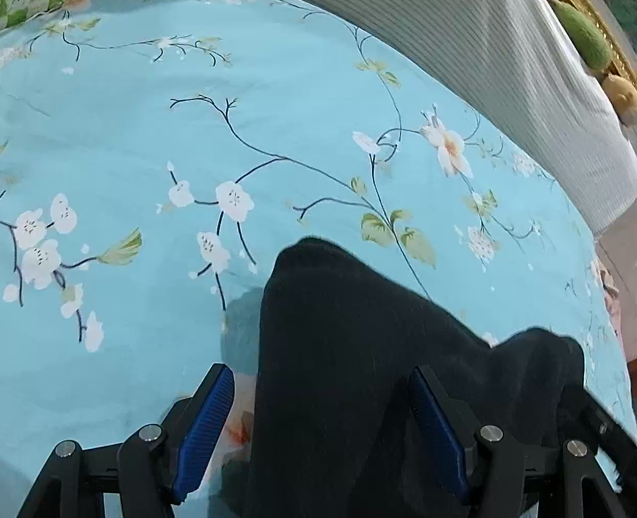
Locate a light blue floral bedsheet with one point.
column 172, row 146
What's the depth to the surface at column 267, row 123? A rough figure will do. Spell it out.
Twenty-five centimetres.
